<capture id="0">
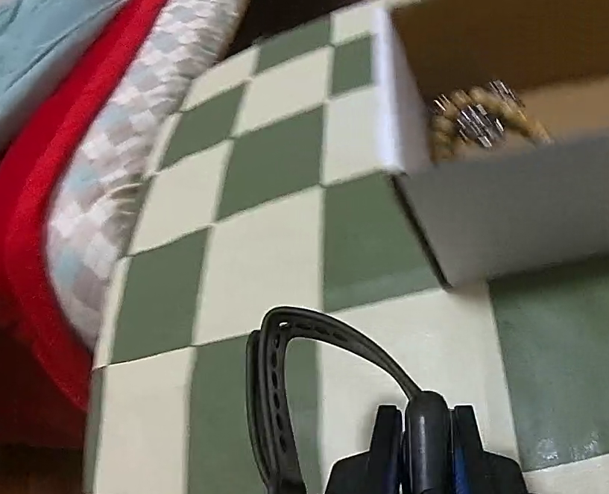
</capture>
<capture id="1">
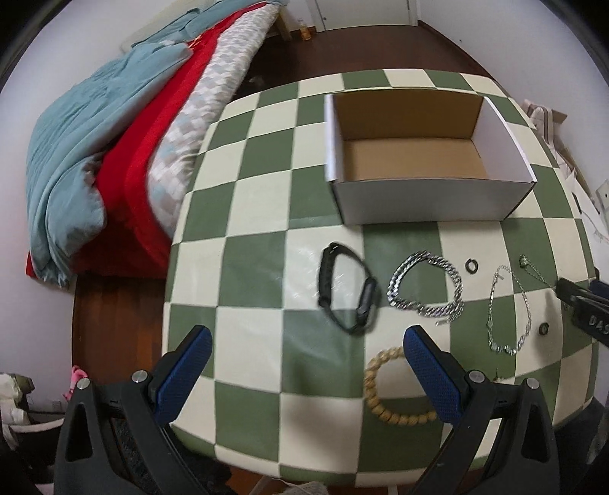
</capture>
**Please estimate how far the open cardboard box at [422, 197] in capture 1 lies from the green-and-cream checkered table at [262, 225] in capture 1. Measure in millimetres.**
About 159 millimetres.

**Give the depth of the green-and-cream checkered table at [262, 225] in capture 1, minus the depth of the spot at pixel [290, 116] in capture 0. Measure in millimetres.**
-59 millimetres.

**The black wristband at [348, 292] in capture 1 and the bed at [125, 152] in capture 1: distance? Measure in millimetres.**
About 502 millimetres.

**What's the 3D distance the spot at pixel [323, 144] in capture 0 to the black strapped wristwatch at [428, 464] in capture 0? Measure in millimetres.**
About 211 millimetres.

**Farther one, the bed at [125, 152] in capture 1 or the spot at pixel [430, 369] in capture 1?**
The bed at [125, 152] in capture 1.

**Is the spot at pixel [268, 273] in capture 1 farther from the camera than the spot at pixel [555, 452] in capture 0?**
Yes.

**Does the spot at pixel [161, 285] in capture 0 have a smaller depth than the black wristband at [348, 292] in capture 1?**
No.

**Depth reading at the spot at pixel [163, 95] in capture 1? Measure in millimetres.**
About 412 millimetres.

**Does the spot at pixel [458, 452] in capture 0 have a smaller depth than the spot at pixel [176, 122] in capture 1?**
Yes.

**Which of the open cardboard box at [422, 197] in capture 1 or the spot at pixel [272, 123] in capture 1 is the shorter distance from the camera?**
The open cardboard box at [422, 197] in capture 1.

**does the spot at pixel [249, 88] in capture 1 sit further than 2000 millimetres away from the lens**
No.

